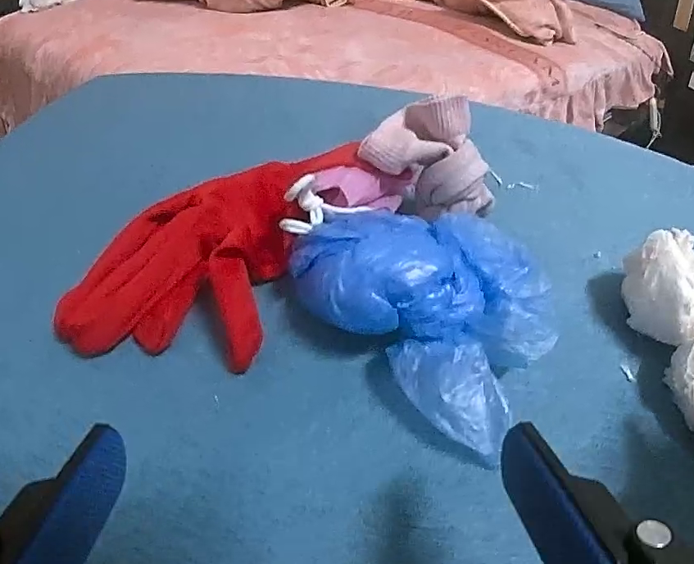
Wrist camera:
<question>Which has more distance from the camera: the spot at pixel 99,554 or the spot at pixel 234,133?</question>
<answer>The spot at pixel 234,133.</answer>
<question>Is it the spot at pixel 310,442 or the spot at pixel 663,264 that's closer to the camera?</question>
<answer>The spot at pixel 310,442.</answer>
<question>Give me the range from the camera to the blue plastic bag @ 419,285. Answer in meters.</question>
<answer>~0.168m.</answer>
<question>Which is farther away in this picture, the spot at pixel 436,534 or the spot at pixel 321,313?</question>
<answer>The spot at pixel 321,313.</answer>
<question>Depth estimate for the red glove @ 181,269, please. Answer in meters.</question>
<answer>~0.183m.</answer>
<question>Tell me the distance from the camera to the spot at pixel 520,263. Answer in meters.</question>
<answer>~0.189m.</answer>
<question>Kindly provide the distance between the red glove @ 181,269 and the blue plastic bag @ 419,285. Answer in meters.</question>
<answer>~0.088m.</answer>
